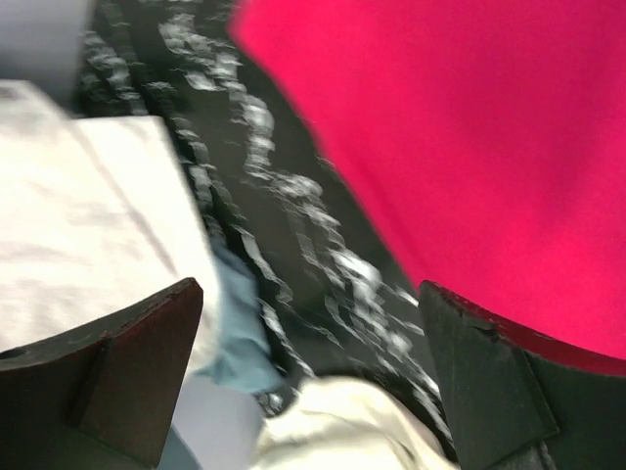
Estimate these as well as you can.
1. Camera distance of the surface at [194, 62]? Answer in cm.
33.9 cm
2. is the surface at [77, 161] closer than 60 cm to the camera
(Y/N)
Y
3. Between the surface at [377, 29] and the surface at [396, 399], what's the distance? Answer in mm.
268 mm
